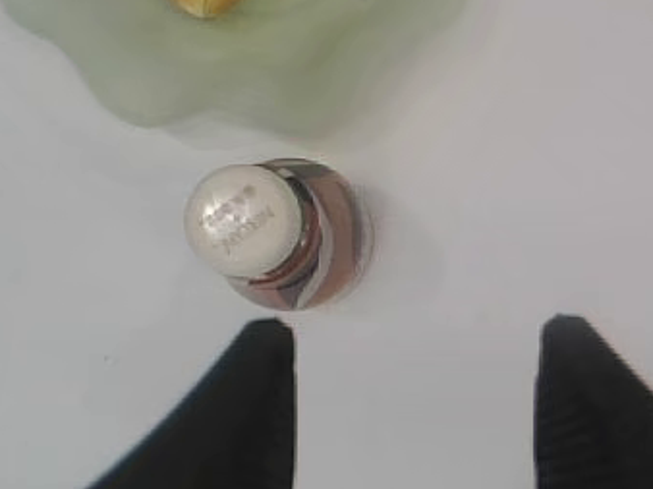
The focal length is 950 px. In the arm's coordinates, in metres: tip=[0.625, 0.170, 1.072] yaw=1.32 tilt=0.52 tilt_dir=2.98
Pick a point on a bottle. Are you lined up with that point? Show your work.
Bottle: at (265, 230)
Where the gripper would land: (439, 314)
Error right in the image ~ -0.047 m
Error up in the image ~ 0.028 m
Image right, in the arm's axes = (cos(yaw), sin(yaw)) = (cos(1.32), sin(1.32)) = (0.248, 0.969)
Image up, in the arm's axes = (-sin(yaw), cos(yaw)) = (-0.969, 0.248)
Move = error right * image right + error up * image up = -0.047 * (0.248, 0.969) + 0.028 * (-0.969, 0.248) = (-0.039, -0.039) m
Target = tip + move = (0.625, 0.170) + (-0.039, -0.039) = (0.586, 0.131) m
Length of the move = sqrt((-0.039)**2 + (-0.039)**2) = 0.055 m
Lined up (within 0.02 m)? 0.055 >= 0.02, so no
